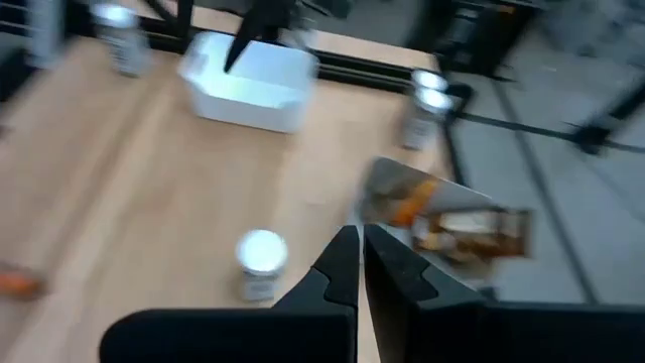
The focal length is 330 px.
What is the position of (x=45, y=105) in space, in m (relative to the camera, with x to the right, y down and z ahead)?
(-0.434, -0.121, 0.505)

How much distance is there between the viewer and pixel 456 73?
2.365 metres

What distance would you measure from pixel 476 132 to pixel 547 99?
887 millimetres

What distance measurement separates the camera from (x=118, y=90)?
55.2cm

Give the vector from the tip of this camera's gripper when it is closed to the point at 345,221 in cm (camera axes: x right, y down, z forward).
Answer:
(2.2, 3.9, 37.7)

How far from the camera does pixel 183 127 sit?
53.2 centimetres

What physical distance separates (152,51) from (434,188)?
22.73 inches

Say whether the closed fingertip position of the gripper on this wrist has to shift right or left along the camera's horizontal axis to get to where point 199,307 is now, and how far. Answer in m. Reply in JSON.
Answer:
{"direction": "left", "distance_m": 0.156}

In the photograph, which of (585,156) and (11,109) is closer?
(11,109)

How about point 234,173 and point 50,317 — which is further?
point 234,173

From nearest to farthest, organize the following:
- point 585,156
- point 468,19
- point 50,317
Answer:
point 50,317 → point 468,19 → point 585,156

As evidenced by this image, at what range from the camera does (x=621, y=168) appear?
6.820 feet

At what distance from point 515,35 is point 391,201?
2.277 meters

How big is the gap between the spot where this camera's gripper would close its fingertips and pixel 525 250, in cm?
35.8

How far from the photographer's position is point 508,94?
2.342 m

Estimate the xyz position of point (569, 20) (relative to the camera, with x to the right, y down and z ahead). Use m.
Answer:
(2.394, -1.574, 3.144)

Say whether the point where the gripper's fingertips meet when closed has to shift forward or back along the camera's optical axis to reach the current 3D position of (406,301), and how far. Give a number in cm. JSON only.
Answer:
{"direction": "back", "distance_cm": 4.9}

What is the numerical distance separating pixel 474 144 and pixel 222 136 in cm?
176.5

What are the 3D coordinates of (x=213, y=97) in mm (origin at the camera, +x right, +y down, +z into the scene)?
(-174, -134, 512)

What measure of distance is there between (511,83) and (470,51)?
0.516 m

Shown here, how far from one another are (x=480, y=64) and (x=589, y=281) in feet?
5.072

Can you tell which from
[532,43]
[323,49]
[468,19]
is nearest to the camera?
[323,49]

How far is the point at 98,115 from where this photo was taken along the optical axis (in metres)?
0.513

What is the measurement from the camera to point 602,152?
2.143 meters

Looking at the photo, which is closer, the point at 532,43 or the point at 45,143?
the point at 45,143

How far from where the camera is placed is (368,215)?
489 millimetres

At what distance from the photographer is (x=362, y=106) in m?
0.650
